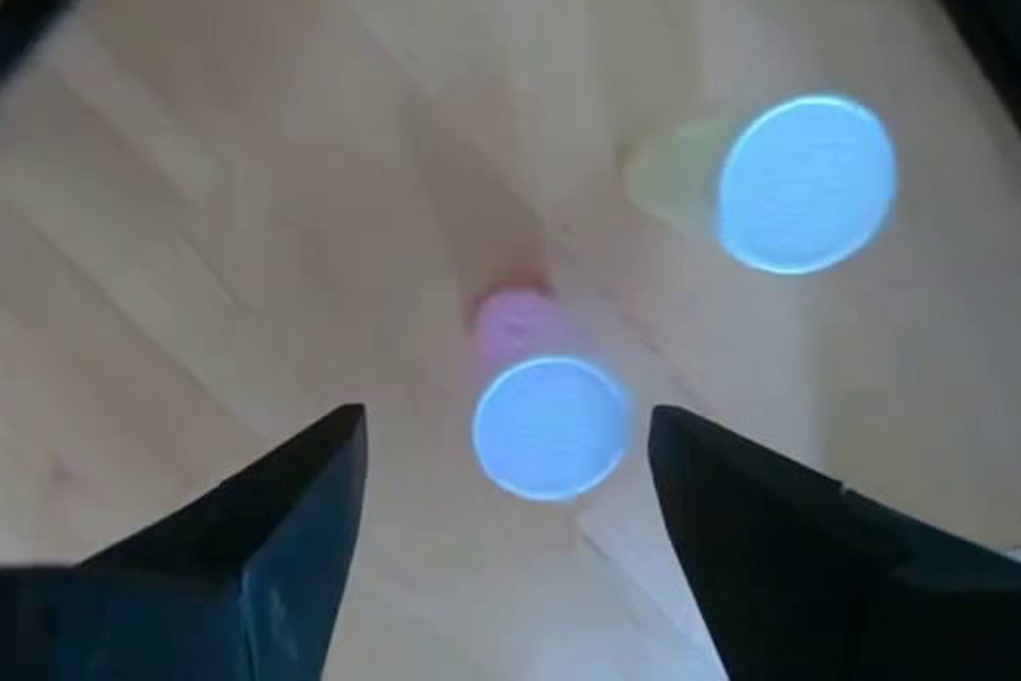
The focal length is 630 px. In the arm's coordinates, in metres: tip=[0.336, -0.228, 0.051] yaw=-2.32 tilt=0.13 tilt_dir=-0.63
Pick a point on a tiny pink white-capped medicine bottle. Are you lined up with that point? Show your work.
Tiny pink white-capped medicine bottle: at (549, 427)
Going straight down, the gripper lands at: (512, 435)
Gap right in the picture ≈ 0.005 m
Gap up in the picture ≈ 0.003 m
Picture right, in the arm's axes = (cos(yaw), sin(yaw)) = (cos(-2.32), sin(-2.32)) = (-0.681, -0.732)
Picture up, in the arm's axes = (-sin(yaw), cos(yaw)) = (0.732, -0.681)
Move = gap right · picture right + gap up · picture up = 0.005 · (-0.681, -0.732) + 0.003 · (0.732, -0.681) = (-0.001, -0.006) m
Goal = tip + move = (0.336, -0.228) + (-0.001, -0.006) = (0.335, -0.234) m
Length of the move = √((-0.001)² + (-0.006)²) = 0.006 m
Lined up (within 0.02 m)? 0.006 < 0.02, so yes
